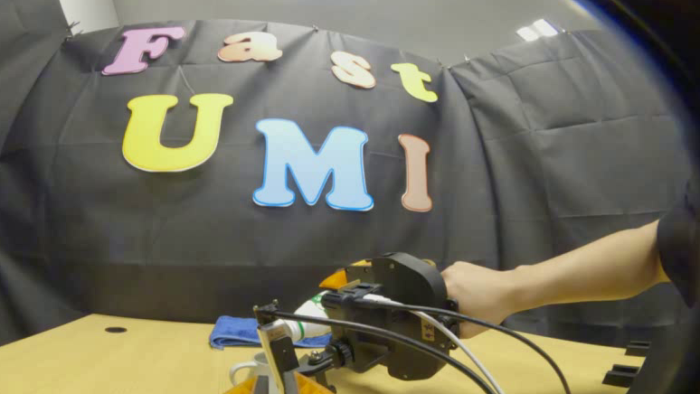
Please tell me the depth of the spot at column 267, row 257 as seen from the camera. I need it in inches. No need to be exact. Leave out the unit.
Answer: 30
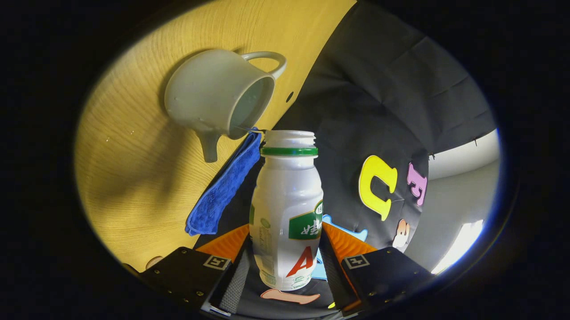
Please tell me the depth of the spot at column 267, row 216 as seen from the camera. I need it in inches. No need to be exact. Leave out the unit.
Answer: 3
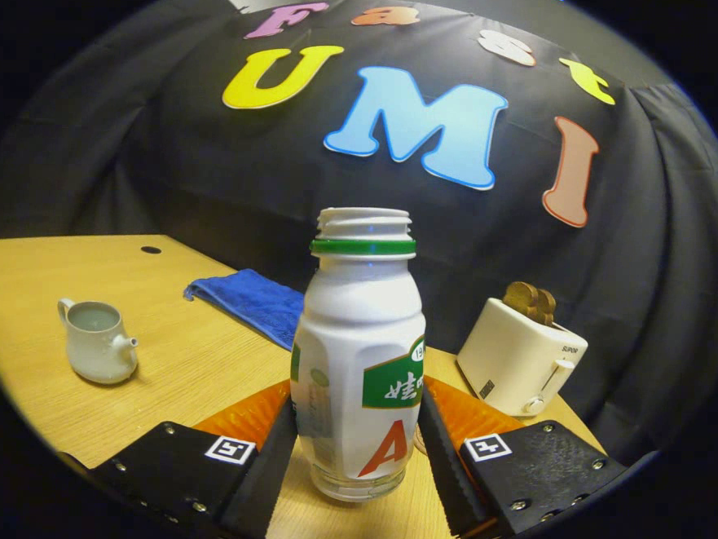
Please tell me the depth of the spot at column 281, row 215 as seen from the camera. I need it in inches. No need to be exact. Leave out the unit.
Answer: 21
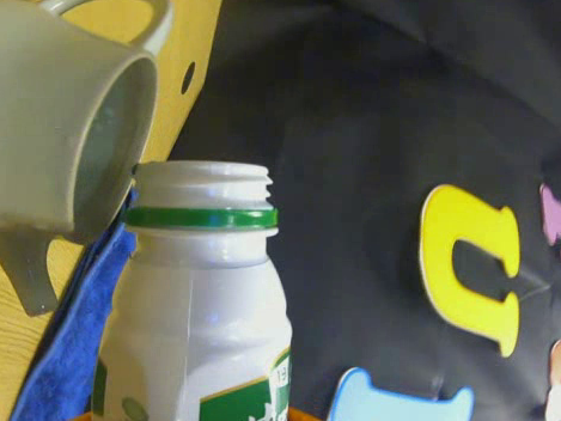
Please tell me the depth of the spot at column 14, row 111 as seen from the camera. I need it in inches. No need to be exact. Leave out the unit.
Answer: 2
